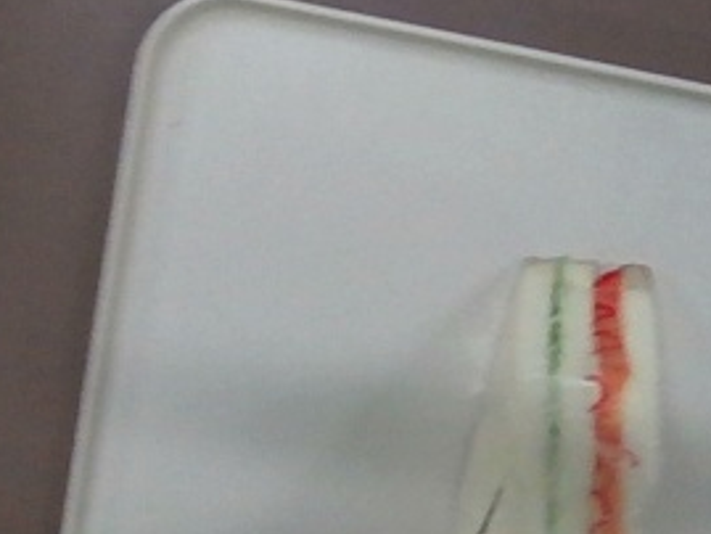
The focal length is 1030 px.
**Give the depth of the sandwich at [564, 442] relative to the camera.**
40.6 cm

**Estimate depth: the tray at [305, 244].**
40.2 cm

**What's the camera depth reading for the spot at pixel [606, 202]?**
39.7 cm

**Camera distance of the spot at pixel [146, 508]?**
41.5 cm

**How far does the sandwich at [564, 442] sit from the tray at [305, 244]?**
12.9 cm

**Is the spot at pixel [204, 247] more distant from the camera than 22 cm? Reply YES or NO.**
YES

